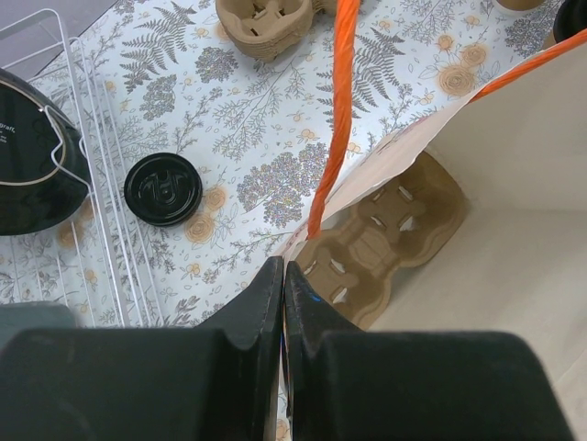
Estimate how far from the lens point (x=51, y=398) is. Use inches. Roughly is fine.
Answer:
Roughly 1 inch.
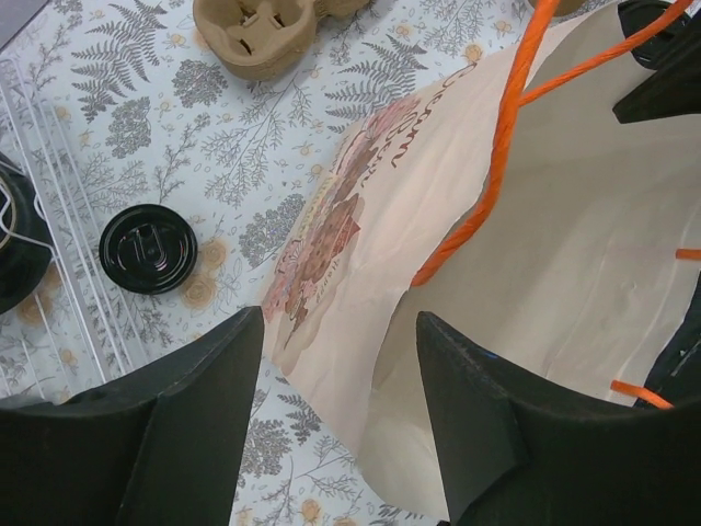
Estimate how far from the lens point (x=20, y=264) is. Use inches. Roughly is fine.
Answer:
Roughly 16 inches.
